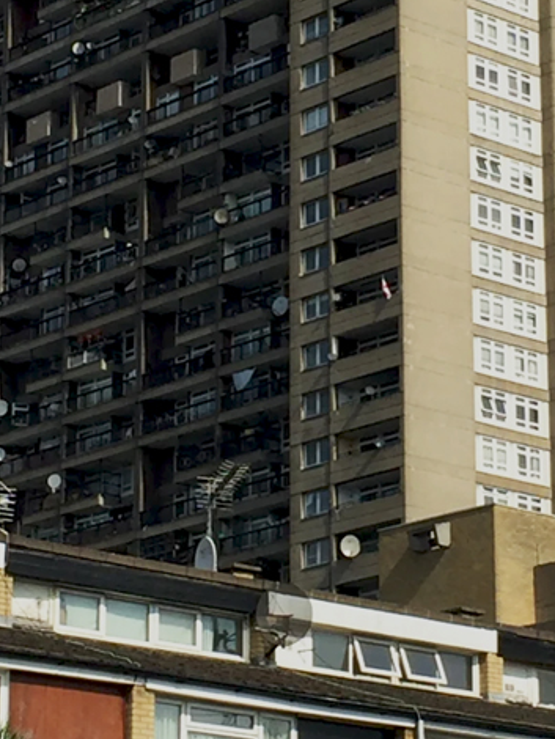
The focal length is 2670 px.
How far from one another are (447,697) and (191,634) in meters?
4.72

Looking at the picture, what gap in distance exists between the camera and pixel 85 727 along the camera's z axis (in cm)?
4012

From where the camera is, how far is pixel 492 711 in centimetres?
4542

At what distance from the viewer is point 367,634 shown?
4595 cm

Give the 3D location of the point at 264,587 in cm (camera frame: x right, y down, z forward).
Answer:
(-20, 356, 4401)

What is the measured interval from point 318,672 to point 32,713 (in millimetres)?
6668

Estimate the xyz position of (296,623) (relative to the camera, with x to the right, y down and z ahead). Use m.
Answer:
(0.31, 4.13, 43.83)

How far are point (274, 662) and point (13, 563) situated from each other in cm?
508

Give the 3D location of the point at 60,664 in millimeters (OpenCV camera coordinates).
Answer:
(-3195, 4341, 39768)

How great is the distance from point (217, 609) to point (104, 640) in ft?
7.63

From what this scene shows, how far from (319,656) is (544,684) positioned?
17.9 ft

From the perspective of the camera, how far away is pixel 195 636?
143ft

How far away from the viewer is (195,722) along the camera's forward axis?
41554 mm

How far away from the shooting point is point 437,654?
46.9 metres

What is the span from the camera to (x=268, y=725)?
42.4 meters

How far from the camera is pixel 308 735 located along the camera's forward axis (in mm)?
42842

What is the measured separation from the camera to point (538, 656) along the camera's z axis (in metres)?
48.3

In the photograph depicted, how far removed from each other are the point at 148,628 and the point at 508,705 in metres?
7.20
